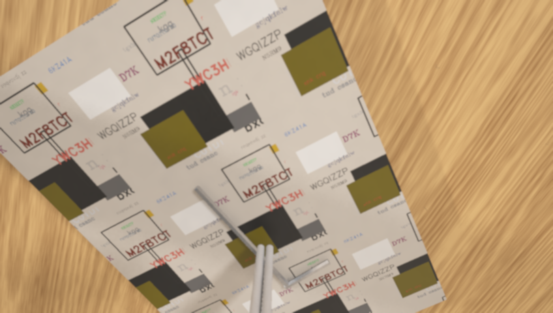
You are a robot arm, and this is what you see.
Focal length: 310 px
the hex key distance (gripper tips) (centimeters): 1.0
the book distance (gripper tips) (centimeters): 7.1
point (224, 211) distance (gripper tips) (centimeters): 3.4
point (356, 176) distance (gripper tips) (centimeters): 6.6
point (542, 83) distance (gripper tips) (centimeters): 18.1
